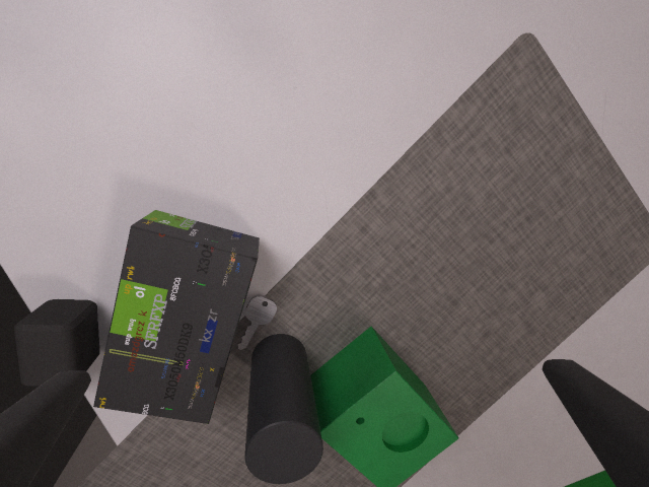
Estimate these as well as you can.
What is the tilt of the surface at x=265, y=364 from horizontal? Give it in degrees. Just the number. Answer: 90
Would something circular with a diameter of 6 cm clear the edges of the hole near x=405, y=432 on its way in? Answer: no
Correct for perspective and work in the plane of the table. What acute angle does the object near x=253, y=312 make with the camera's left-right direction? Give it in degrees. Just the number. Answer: 61
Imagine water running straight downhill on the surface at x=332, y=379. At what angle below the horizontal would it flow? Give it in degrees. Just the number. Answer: 90
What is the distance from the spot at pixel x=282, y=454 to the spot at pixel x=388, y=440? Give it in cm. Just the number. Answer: 9
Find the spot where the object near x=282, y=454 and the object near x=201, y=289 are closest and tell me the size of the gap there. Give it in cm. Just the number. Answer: 2
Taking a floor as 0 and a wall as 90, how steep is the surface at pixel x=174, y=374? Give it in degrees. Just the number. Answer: 0
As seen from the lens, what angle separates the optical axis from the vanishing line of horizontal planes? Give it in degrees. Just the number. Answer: 72
